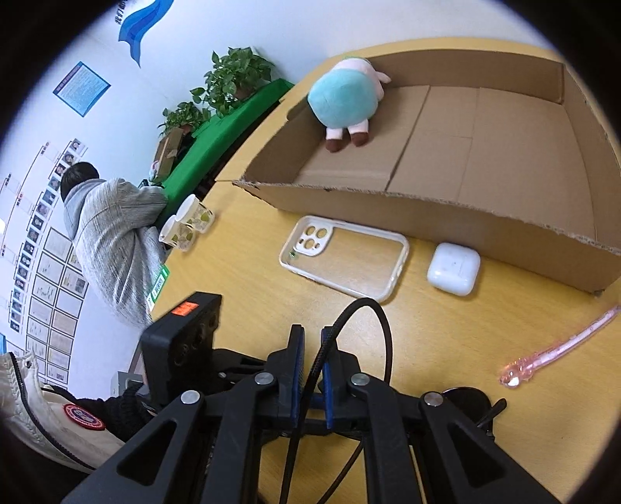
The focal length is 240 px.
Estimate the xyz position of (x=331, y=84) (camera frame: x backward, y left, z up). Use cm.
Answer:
(-26.1, -2.8, 25.8)

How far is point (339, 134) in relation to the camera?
32.1 cm

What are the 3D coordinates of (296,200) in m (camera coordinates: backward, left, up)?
(-0.270, 0.018, 0.079)

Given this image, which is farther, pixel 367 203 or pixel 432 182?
pixel 432 182

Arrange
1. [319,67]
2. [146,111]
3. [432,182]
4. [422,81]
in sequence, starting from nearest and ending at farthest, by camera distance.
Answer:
1. [432,182]
2. [422,81]
3. [319,67]
4. [146,111]

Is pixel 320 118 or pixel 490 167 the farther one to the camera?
pixel 320 118

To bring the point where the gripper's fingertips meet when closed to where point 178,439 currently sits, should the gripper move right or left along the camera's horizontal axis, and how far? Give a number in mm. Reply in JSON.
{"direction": "left", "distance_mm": 37}

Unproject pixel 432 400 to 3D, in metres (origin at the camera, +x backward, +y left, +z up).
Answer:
(-0.060, -0.038, -0.042)

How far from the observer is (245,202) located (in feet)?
1.436

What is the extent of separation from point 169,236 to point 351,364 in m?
0.507

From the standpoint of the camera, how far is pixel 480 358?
0.143 m

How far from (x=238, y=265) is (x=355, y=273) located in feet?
0.647

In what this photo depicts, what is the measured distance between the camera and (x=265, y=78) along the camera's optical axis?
911 millimetres

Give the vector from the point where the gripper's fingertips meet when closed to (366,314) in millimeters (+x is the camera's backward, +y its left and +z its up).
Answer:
(-86, -50, -6)

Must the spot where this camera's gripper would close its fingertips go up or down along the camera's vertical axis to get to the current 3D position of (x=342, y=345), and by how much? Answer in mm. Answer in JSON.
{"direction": "down", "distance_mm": 36}

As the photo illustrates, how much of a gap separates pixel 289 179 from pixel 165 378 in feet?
1.068

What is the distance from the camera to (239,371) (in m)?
0.207

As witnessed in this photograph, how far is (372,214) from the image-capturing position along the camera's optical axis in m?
0.216

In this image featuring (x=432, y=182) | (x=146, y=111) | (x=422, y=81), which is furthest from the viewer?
(x=146, y=111)

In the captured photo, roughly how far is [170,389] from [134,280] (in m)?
0.763

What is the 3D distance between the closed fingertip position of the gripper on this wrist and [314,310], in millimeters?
119

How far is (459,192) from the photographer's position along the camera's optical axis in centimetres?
20.8

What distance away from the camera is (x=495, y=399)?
120mm

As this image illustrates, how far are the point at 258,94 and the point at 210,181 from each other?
1.698 feet

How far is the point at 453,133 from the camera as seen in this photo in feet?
0.780

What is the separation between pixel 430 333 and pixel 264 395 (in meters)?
0.157

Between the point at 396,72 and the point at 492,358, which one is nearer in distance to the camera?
the point at 492,358
